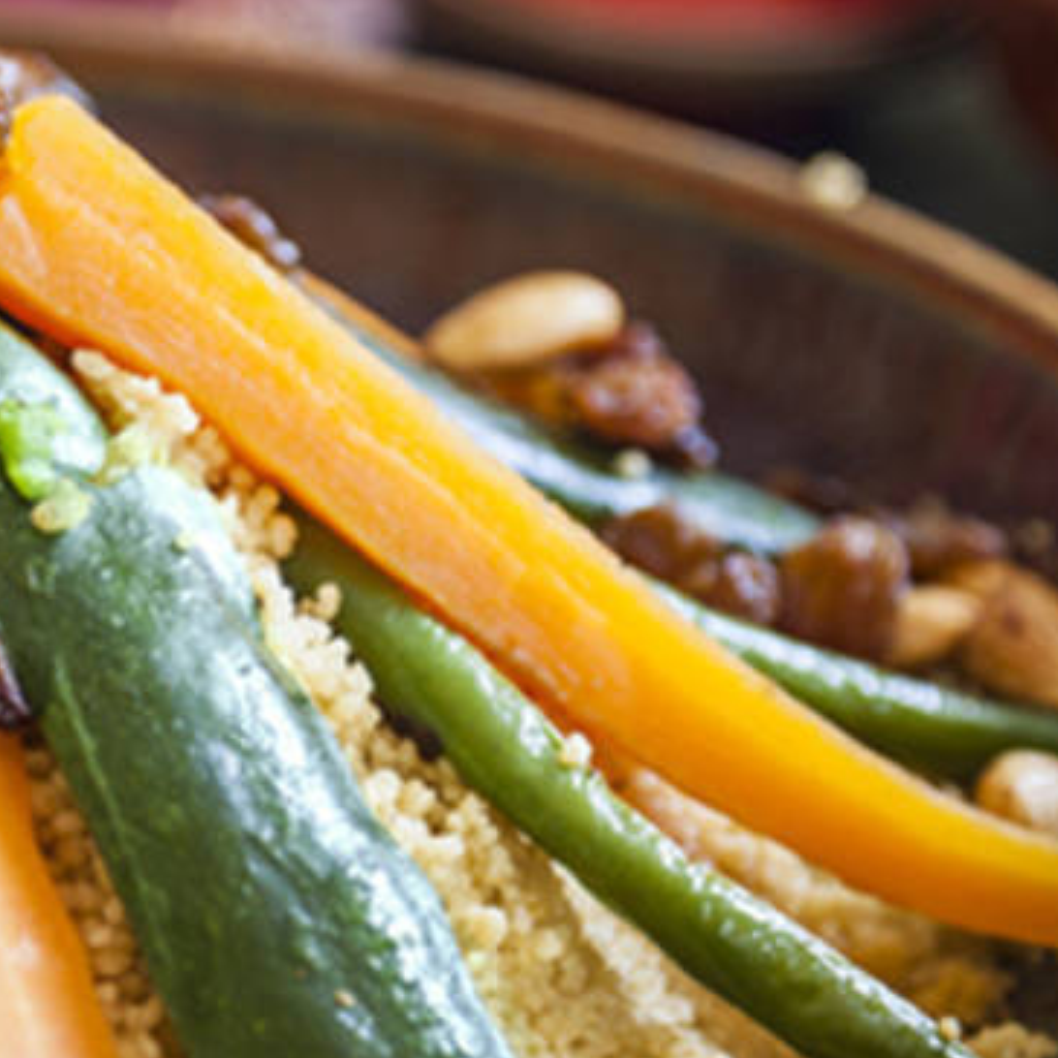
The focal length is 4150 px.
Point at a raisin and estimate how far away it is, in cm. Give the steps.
Position in the image: (696, 562)
Endpoints: (611, 521), (780, 603)
Size in the image = √((780 − 611)² + (603 − 521)²) = 188 px
Actual size ≈ 2.0 cm
Depth = focal length × actual size / size in the image = 4150 × 2.0 / 188 = 44.1 cm
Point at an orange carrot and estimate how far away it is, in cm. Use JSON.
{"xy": [498, 547], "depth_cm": 40.6}
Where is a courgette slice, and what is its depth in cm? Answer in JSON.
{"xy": [236, 841], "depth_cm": 36.8}
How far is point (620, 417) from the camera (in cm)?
46.4
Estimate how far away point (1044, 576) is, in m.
0.477
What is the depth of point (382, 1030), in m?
0.365
